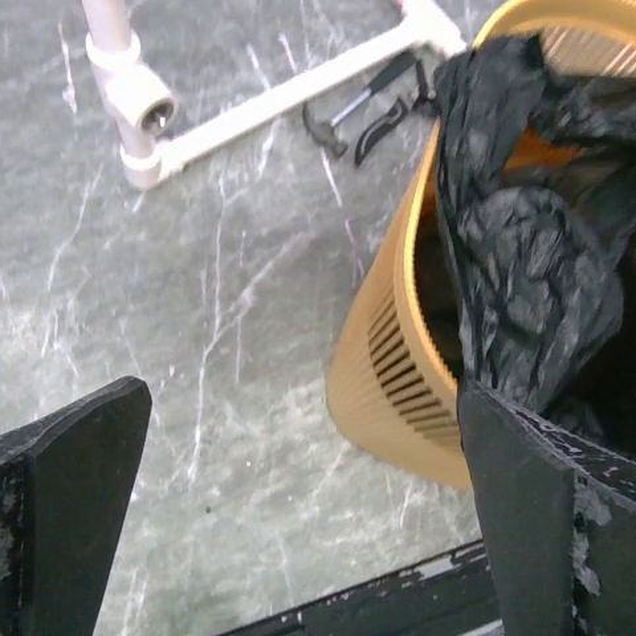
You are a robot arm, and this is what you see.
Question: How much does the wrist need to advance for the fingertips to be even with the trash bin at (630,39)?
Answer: 8.5 in

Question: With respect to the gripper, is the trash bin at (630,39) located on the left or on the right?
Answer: Right

